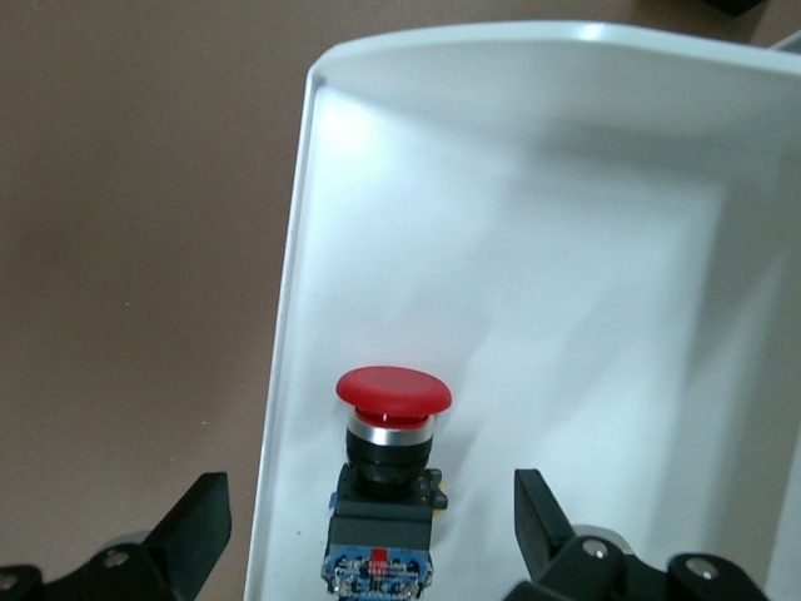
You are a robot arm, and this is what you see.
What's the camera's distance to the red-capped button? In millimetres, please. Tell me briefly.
Roughly 196 mm from the viewpoint.
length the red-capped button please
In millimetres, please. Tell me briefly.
Roughly 48 mm at its longest.
